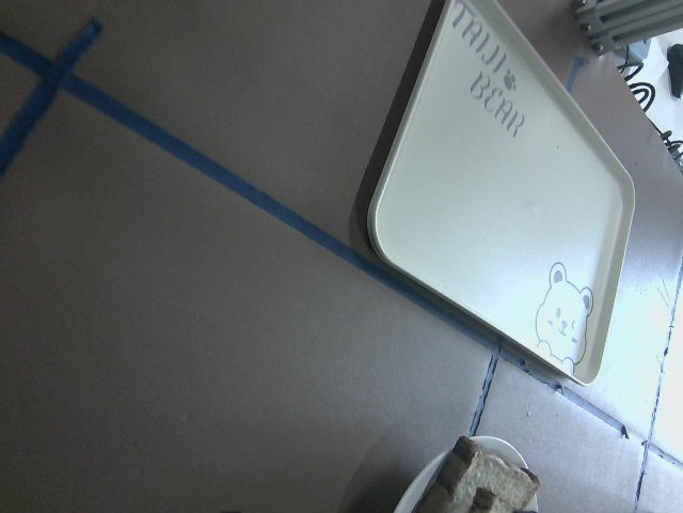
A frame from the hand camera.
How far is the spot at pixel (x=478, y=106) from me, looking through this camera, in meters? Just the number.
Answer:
0.439
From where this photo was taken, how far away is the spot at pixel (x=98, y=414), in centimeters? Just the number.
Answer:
24.9
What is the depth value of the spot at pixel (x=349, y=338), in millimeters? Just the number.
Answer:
349
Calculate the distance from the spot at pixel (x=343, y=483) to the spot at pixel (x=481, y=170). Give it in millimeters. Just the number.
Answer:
283
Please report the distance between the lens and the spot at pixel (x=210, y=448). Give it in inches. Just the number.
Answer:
11.3
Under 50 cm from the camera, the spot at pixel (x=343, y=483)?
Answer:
yes
